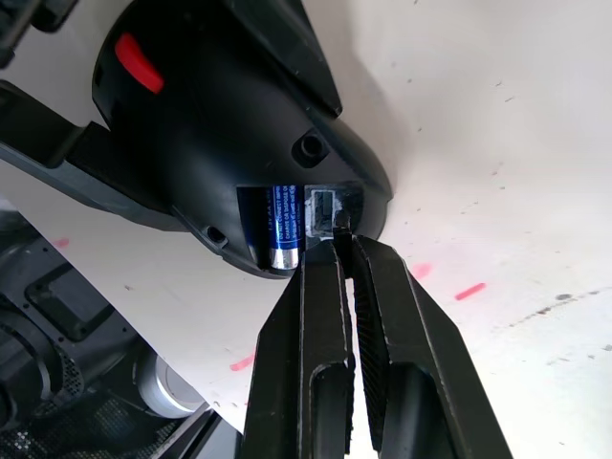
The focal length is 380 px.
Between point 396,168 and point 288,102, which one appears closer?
point 288,102

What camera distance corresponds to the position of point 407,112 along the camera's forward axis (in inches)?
4.75

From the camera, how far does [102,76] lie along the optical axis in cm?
11.2

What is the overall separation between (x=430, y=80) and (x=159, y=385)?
331 mm

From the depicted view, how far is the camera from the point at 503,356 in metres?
0.153

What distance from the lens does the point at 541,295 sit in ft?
0.457

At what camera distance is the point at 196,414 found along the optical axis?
0.346 metres

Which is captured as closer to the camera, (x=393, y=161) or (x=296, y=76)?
(x=296, y=76)

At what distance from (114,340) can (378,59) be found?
0.322 metres

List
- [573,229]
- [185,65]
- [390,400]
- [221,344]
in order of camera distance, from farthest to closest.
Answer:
[221,344] > [573,229] > [185,65] > [390,400]

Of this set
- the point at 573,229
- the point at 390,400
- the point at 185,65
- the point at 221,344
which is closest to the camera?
the point at 390,400

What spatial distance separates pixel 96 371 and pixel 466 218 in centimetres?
31.8

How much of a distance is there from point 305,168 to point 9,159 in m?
0.078

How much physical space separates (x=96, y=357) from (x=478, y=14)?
34.6 centimetres

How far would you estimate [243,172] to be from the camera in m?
0.104

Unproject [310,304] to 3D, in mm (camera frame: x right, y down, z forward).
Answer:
(0, 14, 69)

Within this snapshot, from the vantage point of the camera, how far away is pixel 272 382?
0.193ft

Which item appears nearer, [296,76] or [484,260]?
[296,76]

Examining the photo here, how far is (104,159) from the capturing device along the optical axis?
111mm

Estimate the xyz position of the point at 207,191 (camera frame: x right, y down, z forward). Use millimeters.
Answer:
(-29, -11, 109)

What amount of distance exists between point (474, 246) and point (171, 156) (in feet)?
0.350

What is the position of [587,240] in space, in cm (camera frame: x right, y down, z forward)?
(9.6, 0.4, 12.8)

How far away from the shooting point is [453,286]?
14.4cm
